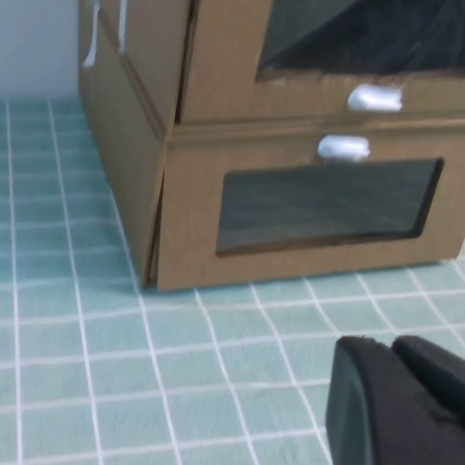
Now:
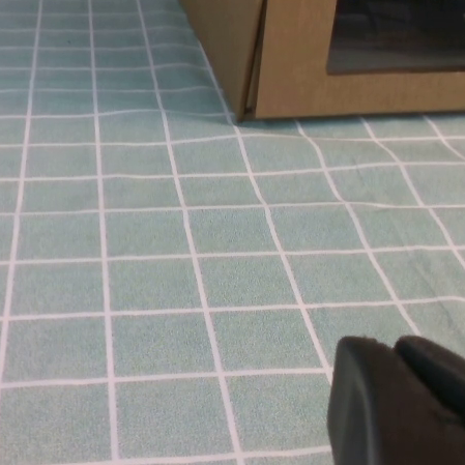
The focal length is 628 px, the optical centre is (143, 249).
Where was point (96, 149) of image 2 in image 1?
[15, 330]
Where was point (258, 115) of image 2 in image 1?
[159, 288]
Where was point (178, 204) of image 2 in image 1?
[87, 394]
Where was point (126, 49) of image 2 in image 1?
[44, 200]
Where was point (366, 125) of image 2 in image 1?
[253, 289]
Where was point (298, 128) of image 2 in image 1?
[195, 295]
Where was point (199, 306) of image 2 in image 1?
out of view
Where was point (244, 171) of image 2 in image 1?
[147, 348]
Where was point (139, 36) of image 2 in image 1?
[55, 183]
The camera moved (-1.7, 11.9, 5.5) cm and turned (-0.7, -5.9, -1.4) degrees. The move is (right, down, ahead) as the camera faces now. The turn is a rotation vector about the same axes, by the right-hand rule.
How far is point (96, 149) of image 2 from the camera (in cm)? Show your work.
Same point in image 1: (15, 330)
Lens distortion: small
Corrected for the turn = (15, 330) rotated by (0.7, 5.9, 1.4) degrees = (80, 319)
Shift in y = 319 - 149 = 170 px
Pixels from centre = 319 - 249 = 70 px
Depth = (focal length * move down - pixels from centre * move ahead) / shift = (628 * 11.9 - 70 * 5.5) / 170 = (7473.2 - 385) / 170 = 7088.2 / 170 = 41.7 cm
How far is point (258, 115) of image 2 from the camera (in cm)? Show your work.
Same point in image 1: (159, 288)
Lens distortion: small
Corrected for the turn = (159, 288) rotated by (0.7, 5.9, 1.4) degrees = (223, 282)
Shift in y = 282 - 115 = 167 px
Pixels from centre = 282 - 249 = 33 px
Depth = (focal length * move down - pixels from centre * move ahead) / shift = (628 * 11.9 - 33 * 5.5) / 167 = (7473.2 - 181.5) / 167 = 7291.7 / 167 = 43.7 cm
